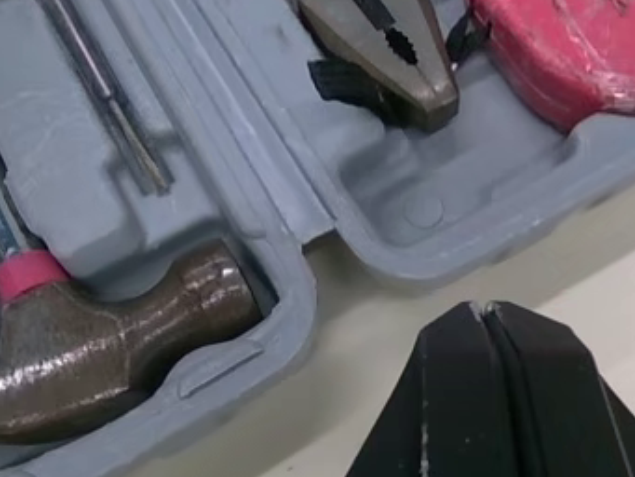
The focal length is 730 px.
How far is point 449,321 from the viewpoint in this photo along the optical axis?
86 millimetres

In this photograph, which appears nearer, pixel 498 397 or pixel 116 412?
pixel 498 397

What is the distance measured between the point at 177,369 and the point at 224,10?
79 mm

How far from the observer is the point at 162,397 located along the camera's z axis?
0.129 meters

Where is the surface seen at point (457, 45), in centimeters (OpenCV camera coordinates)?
(3.1, -4.3, 16.1)

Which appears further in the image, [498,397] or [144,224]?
[144,224]

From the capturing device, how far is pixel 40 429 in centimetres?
13.3

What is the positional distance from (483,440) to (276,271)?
75 millimetres

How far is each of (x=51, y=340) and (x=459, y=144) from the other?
87mm

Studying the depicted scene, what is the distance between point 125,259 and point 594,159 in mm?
94

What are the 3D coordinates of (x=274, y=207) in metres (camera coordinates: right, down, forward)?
(-0.008, -0.006, 0.141)

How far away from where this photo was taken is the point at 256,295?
0.461ft

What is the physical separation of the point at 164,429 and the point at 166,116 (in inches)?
2.48

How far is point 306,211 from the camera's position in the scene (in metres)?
0.141

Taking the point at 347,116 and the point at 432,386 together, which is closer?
the point at 432,386

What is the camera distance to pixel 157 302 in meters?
0.138

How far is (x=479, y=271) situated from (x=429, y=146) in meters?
0.029

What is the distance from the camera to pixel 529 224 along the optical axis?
0.134 meters

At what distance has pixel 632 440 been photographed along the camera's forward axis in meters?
0.063

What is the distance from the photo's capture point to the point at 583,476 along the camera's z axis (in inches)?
2.32

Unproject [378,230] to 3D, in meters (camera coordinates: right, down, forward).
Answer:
(0.012, -0.001, 0.146)
